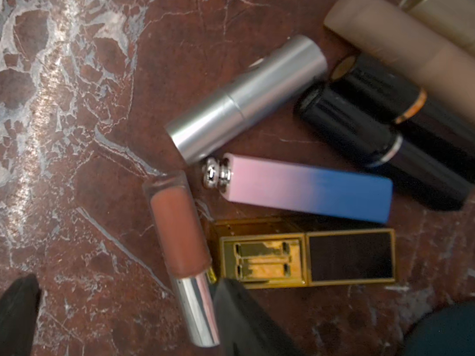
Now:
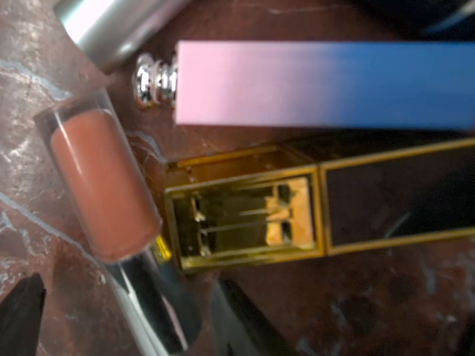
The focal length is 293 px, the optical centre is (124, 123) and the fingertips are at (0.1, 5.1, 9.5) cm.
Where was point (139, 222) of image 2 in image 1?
[200, 255]
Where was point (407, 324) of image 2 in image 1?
[360, 346]
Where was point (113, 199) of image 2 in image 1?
[185, 239]
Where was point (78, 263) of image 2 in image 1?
[147, 282]
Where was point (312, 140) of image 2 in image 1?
[302, 217]
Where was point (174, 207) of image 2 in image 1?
[224, 248]
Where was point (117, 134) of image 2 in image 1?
[190, 201]
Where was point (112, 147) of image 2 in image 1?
[187, 208]
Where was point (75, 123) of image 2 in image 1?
[167, 191]
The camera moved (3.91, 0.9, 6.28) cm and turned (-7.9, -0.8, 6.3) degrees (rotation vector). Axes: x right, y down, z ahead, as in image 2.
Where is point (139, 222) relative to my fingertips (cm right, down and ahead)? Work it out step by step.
Same point in image 1: (200, 255)
Lens distortion: small
Without the rotation = (200, 255) rotated by (7.9, 0.8, -6.3) degrees = (212, 201)
Disparity in x = 212 − 139 = 73 px
Pixels from centre = 212 − 124 = 88 px
Depth = (focal length × move right − pixels from centre × move ahead) ÷ disparity = (293 × 3.91 − 88 × 6.28) ÷ 73 = (1145.63 − 552.64) ÷ 73 = 592.99 ÷ 73 = 8.1 cm
Right of the camera ≈ 0.4 cm
Down from the camera ≈ 2.6 cm
From the fingertips = (right, down, depth) − fingertips = (0.4, 2.6, 8.1) − (0.1, 5.1, 9.5) = (0.3, -2.5, -1.4) cm
Would the fingertips close on that exact spot? no
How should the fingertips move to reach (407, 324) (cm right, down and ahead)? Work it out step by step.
Same point in image 1: (360, 346)
Lens distortion: small, but non-square pixels can throw off triangulation
Depth ≈ 9.6 cm
Right of the camera ≈ 9.4 cm
Down from the camera ≈ 6.2 cm
From the fingertips = (right, down, depth) − fingertips = (9.4, 6.2, 9.6) − (0.1, 5.1, 9.5) = (9.3, 1.1, 0.1) cm
Would the fingertips close on that exact spot? no
